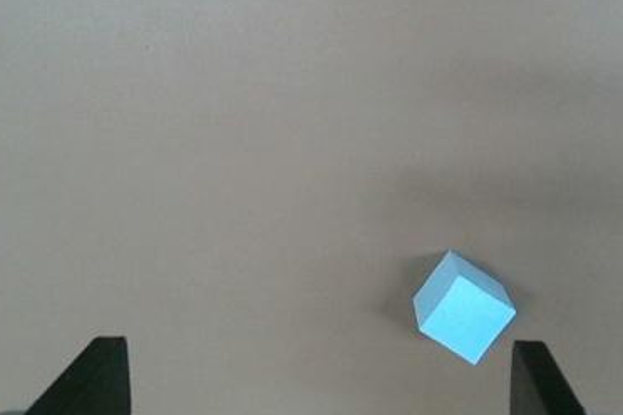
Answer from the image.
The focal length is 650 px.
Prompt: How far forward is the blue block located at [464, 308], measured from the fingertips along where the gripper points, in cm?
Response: 37.2 cm

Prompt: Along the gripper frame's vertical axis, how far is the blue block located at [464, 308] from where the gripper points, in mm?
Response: down by 119 mm

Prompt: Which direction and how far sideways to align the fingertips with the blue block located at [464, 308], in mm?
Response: right by 97 mm

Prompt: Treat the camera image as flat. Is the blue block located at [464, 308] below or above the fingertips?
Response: above

